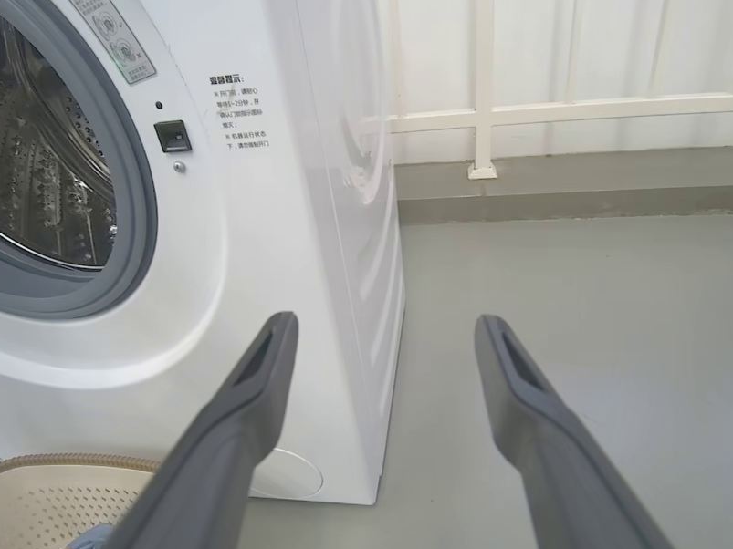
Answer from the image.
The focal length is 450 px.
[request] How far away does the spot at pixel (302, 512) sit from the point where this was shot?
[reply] 54.1 centimeters.
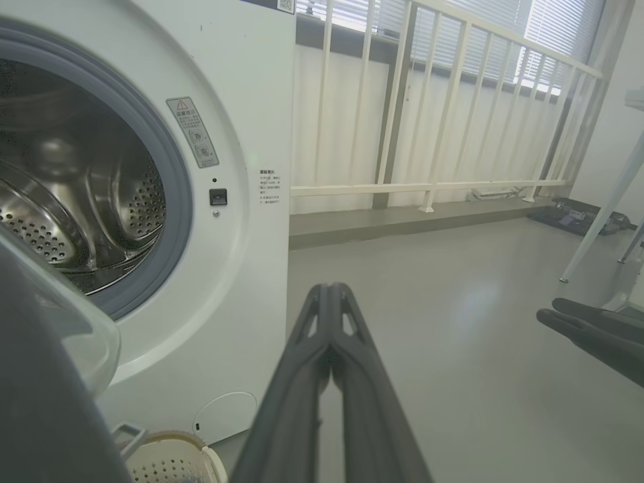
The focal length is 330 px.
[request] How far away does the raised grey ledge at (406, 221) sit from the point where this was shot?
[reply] 161.2 centimeters.
